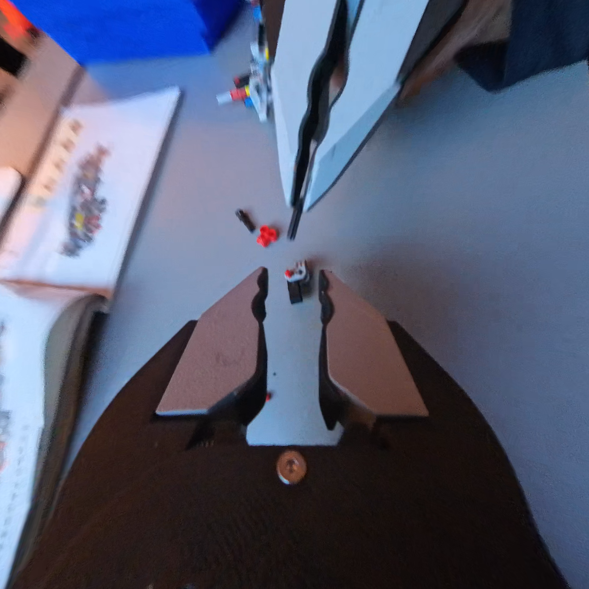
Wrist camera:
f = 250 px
does the grey table at pixel (446,286) sit further than 0.07 m away from the lens
Write 1 for yes and 0 for no.
Answer:
1
closer one? the blue bin at pixel (127,28) / the black pin at pixel (245,220)
Answer:
the black pin
Estimate the distance between the camera and the surface at (231,137). Measure in m.
Answer:
0.252 m
Need the farther of the surface at (145,6) and the surface at (294,325) from the camera.
Answer:
the surface at (145,6)
The black pin at pixel (245,220) is how far from the blue bin at pixel (127,28), in m?
Answer:
0.321 m
how far away is the surface at (393,166) from the camera in this shot
Measure in m.
Answer:
0.193 m
Would you say the surface at (518,402) sits under 0.33 m away from the camera? Write 1 for yes and 0 for no.
Answer:
1
Distance of the surface at (29,492) from the lens, in m?
Answer:
0.177 m
